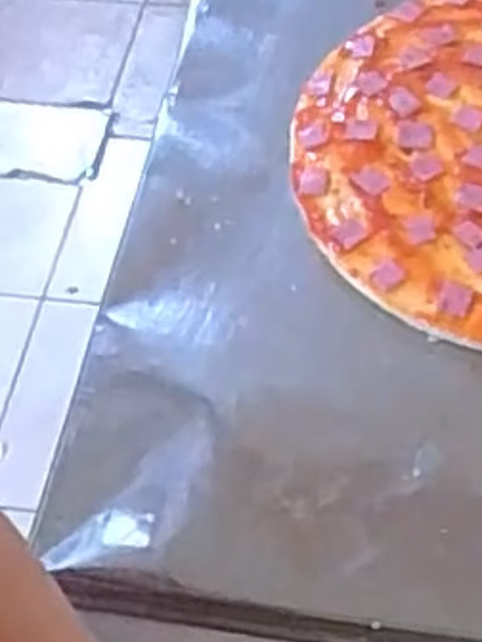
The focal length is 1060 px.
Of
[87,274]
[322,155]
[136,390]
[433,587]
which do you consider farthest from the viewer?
[87,274]

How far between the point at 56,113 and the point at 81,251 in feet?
0.908

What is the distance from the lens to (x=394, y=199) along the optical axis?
1.969ft

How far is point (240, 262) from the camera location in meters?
0.611

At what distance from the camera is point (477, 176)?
601 millimetres

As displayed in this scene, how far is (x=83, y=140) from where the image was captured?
1.708 metres

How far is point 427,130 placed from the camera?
62.2 centimetres

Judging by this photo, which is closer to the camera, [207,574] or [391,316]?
[207,574]

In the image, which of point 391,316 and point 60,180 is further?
point 60,180

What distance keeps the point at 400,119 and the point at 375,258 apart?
0.102 meters

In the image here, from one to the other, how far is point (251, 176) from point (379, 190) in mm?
81

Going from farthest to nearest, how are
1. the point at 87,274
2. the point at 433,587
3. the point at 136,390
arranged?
the point at 87,274, the point at 136,390, the point at 433,587

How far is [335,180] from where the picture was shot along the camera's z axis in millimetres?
619

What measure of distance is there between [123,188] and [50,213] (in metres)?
0.116

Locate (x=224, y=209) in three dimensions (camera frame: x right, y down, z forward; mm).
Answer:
(-9, -66, 628)

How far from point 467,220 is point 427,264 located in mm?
36

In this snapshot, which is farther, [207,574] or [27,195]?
[27,195]

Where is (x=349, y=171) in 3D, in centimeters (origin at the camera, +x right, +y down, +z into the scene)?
(6.4, -8.8, 61.9)

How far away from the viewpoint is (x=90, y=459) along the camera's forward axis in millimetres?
550

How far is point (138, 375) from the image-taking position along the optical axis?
57.7 centimetres

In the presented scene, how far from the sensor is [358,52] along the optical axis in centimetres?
67.0

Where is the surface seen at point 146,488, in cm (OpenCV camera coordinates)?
(-4.6, 8.2, 54.0)

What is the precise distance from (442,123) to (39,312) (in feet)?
3.436
